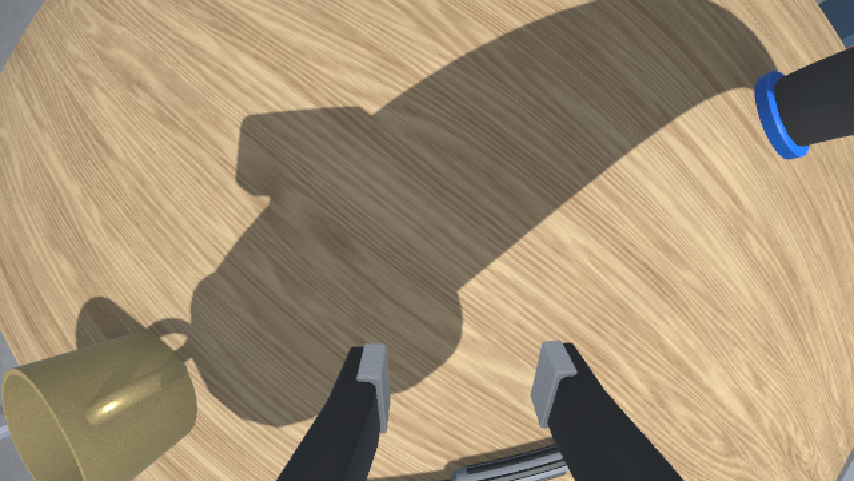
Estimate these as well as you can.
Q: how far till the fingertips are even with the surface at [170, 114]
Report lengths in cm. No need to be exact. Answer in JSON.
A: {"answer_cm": 13}
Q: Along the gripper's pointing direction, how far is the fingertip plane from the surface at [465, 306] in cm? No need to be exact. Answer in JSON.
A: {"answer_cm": 10}
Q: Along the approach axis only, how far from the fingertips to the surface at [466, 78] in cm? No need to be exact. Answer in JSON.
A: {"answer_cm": 15}
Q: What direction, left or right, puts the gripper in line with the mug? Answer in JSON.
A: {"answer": "left"}
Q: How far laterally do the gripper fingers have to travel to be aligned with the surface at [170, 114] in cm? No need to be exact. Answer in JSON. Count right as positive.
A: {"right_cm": -19}
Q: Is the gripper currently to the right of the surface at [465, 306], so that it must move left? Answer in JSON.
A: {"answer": false}
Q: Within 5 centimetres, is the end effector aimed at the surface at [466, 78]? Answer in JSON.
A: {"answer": false}
